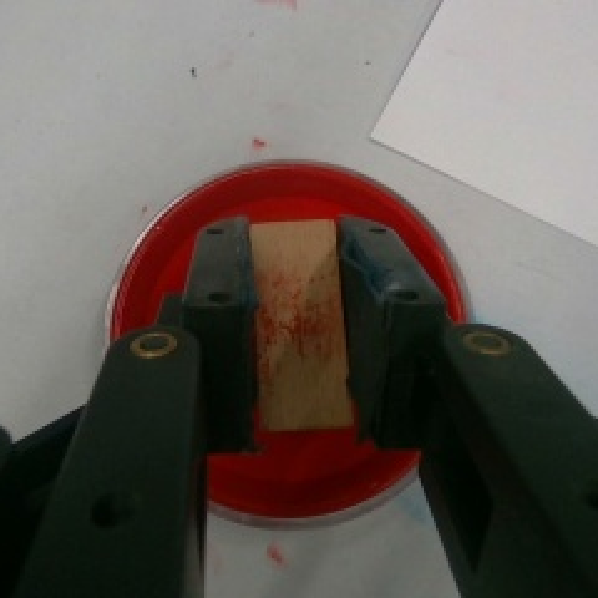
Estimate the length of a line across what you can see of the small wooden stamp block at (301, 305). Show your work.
Physical size ≈ 4.1 cm
Endpoints: (298, 220), (307, 429)
Size in pixels = √((307 − 298)² + (429 − 220)²) = 209 px
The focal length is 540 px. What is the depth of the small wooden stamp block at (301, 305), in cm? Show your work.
Distance = focal length × physical size / size in pixels = 540 × 4.1 / 209 = 10.6 cm
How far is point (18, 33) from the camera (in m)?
0.151
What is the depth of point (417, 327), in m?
0.082
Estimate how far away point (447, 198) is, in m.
0.135
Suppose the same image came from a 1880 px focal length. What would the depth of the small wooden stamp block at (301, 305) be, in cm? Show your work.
Distance = focal length × physical size / size in pixels = 1880 × 4.1 / 209 = 36.9 cm
